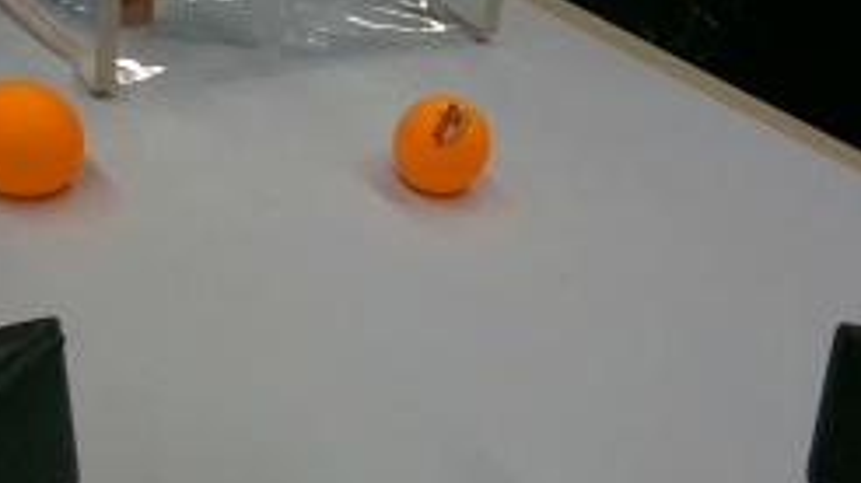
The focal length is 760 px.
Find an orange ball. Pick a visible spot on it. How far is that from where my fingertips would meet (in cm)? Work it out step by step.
Where the fingertips would meet: pixel (436, 357), depth ≈ 11.2 cm
Orange ball: pixel (19, 117), depth ≈ 25.1 cm
Forward = object depth − fingertip depth = 25.1 − 11.2 = 13.9 cm
Right of the fingertips ≈ -12.7 cm
Down from the fingertips ≈ -6.9 cm
Total distance = √(forward² + right² + down²) = √(13.9² + (-12.7)² + (-6.9)²) = 20.1 cm
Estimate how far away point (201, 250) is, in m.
0.27
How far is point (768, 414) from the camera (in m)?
0.25
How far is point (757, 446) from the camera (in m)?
0.24
